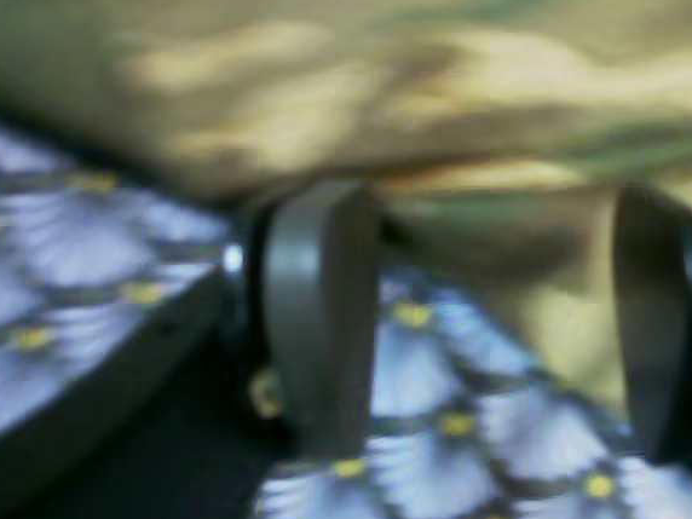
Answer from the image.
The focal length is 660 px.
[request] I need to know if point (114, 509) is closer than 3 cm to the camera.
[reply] no
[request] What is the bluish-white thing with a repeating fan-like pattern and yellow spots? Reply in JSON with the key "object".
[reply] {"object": "patterned surface, possibly a cloth"}
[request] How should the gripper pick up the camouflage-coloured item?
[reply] Pinch a fold of it gently between the fingers and lift slowly so it doesn't slip or snag.
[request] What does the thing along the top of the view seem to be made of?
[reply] It seems to be made of soft fabric with a camouflage-like print.
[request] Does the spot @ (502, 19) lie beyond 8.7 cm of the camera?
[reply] yes
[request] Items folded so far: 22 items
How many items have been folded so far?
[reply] 22 items
